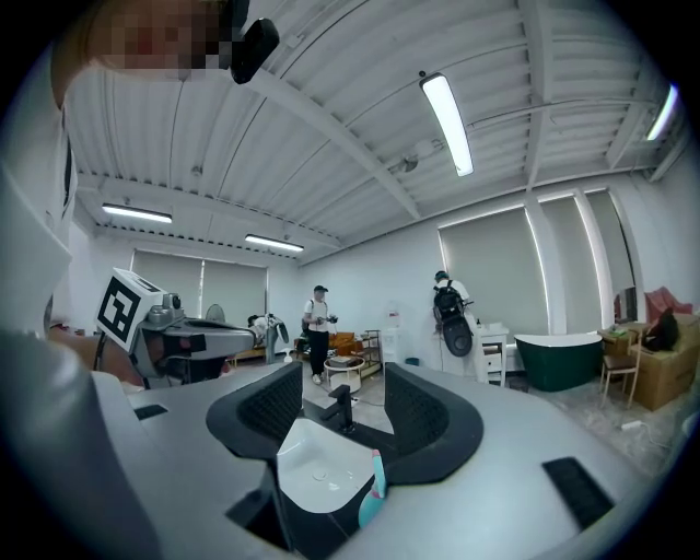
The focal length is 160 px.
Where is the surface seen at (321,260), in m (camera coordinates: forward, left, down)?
(4.372, 0.770, -0.498)

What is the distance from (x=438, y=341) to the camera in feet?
6.582

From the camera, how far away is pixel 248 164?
1472mm

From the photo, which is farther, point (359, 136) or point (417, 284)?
point (417, 284)

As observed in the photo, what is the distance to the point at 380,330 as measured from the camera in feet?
10.157

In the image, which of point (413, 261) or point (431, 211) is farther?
point (413, 261)

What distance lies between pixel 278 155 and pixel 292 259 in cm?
357.3

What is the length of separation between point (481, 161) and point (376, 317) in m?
3.040

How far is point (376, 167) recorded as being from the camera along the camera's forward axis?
1.567 m

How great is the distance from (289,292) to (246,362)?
2172mm

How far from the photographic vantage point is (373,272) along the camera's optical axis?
3343mm

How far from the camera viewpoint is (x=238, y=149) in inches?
48.89

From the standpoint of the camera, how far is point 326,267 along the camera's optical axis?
4218 millimetres

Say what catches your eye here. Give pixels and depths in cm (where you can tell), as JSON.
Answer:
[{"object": "black faucet", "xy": [341, 409], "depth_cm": 52.3}, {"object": "white sink basin", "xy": [312, 471]}, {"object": "bottle", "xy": [371, 510]}]

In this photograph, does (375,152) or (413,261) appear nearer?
(375,152)

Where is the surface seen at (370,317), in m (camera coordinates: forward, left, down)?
(3.268, -0.413, 0.774)

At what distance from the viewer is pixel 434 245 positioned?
8.757 ft

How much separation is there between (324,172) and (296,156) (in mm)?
386
